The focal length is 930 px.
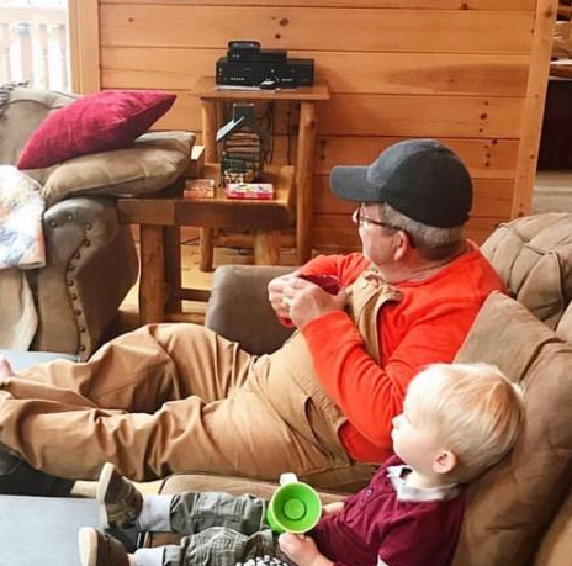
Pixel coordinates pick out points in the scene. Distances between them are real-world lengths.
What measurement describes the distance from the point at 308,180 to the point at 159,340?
1880 millimetres

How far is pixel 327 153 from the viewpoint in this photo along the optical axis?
4.22 m

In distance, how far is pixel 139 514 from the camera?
149 centimetres

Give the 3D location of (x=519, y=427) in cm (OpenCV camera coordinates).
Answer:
(31, 19, 125)

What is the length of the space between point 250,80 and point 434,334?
239 centimetres

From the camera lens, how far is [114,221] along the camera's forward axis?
2810 millimetres

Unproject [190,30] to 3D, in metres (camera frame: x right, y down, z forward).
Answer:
(-0.42, -1.10, 4.07)

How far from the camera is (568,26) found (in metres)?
7.00

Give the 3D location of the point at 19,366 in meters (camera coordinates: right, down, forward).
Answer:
(-0.61, 0.19, 2.07)

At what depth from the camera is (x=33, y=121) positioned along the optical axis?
323 centimetres

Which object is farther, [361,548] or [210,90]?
[210,90]

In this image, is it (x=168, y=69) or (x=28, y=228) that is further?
(x=168, y=69)

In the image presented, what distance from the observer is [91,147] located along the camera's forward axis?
9.58 feet

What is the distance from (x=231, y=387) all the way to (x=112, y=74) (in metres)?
2.50

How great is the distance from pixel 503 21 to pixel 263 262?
1.68 meters

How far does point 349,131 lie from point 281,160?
34cm

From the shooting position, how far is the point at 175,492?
1.59 m

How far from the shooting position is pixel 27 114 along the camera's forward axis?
325 cm

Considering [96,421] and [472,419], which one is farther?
[96,421]

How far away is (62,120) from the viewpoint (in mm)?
2956

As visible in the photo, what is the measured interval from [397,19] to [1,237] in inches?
82.8

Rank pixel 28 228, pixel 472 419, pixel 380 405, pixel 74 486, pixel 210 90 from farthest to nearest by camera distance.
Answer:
pixel 210 90
pixel 28 228
pixel 74 486
pixel 380 405
pixel 472 419

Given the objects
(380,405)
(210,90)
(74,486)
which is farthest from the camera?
(210,90)
